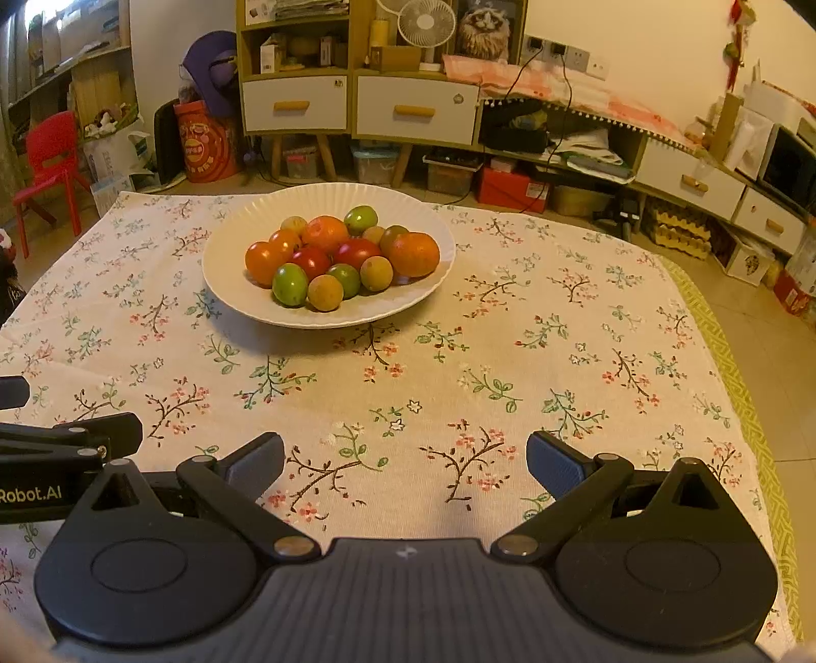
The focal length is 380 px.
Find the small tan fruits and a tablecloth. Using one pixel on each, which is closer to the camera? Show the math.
Small tan fruits: pixel (325, 293), depth ≈ 25.5 cm
Tablecloth: pixel (561, 332), depth ≈ 28.9 cm
Comparison: 25.5 < 28.9
Answer: small tan fruits
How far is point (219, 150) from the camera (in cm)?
117.5
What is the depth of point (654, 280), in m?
0.359
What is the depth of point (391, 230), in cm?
30.4
